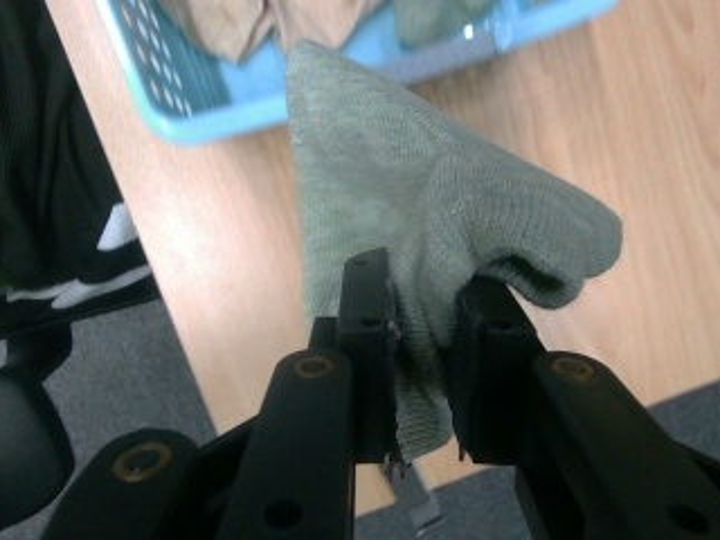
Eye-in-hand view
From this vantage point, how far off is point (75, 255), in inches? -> Approx. 13.4 inches.
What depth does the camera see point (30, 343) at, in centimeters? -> Approx. 48.9 centimeters.
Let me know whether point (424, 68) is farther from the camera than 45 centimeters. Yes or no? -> No.
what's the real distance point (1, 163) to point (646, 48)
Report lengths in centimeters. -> Approx. 39.6 centimeters.
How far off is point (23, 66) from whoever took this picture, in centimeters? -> Approx. 28.8 centimeters.
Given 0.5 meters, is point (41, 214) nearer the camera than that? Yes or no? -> Yes.
